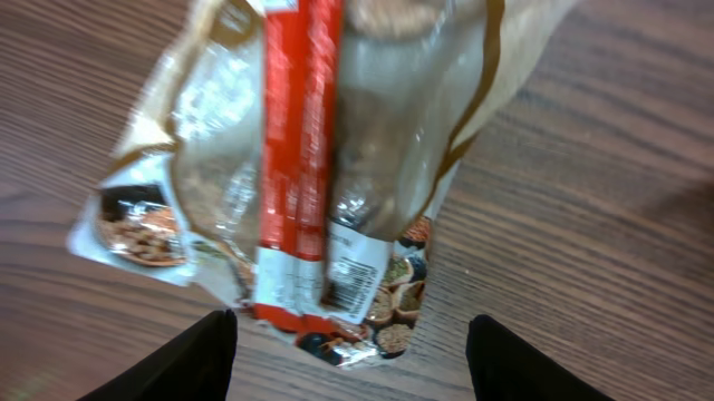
So how far away from us is the spot at pixel (x=671, y=89) in this picture, in millimeters? Number only. 130
What distance is the spot at pixel (x=304, y=108) from the camera at, in millimeters? Number only. 120
What's the camera depth reading for the spot at pixel (x=507, y=128), in millimeters? Number only. 143
Quick one: depth of the spot at pixel (x=462, y=111), in millimeters? Number only. 134
Are the camera and the spot at pixel (x=80, y=167) separated by more than 300 mm? (yes/no) no
What is the distance between the camera and the spot at pixel (x=219, y=144), in millimeters? Number only. 148
is the spot at pixel (x=541, y=379) further away than 100 mm from cam
(yes/no) no
